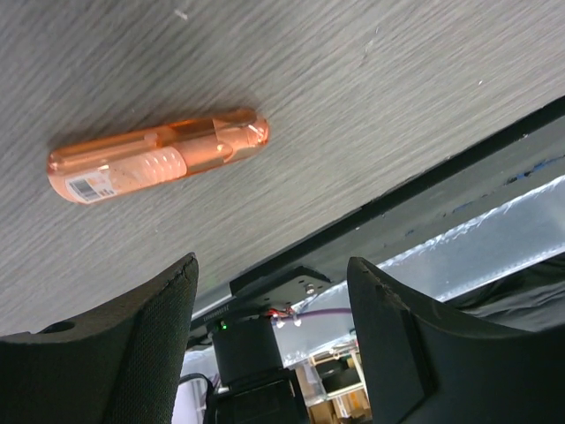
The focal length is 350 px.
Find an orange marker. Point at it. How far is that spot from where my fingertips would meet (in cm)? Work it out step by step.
Where the fingertips would meet: at (275, 256), depth ≈ 14.9 cm
Orange marker: at (93, 171), depth ≈ 12.7 cm
Ahead = object depth - fingertip depth = 12.7 - 14.9 = -2.2 cm
Right of the fingertips ≈ -6.7 cm
Down from the fingertips ≈ -3.4 cm
Total distance = √(ahead² + right² + down²) = √((-2.2)² + (-6.7)² + (-3.4)²) = 7.8 cm
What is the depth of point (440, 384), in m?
0.066
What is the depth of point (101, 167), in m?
0.127
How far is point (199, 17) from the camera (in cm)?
10.5
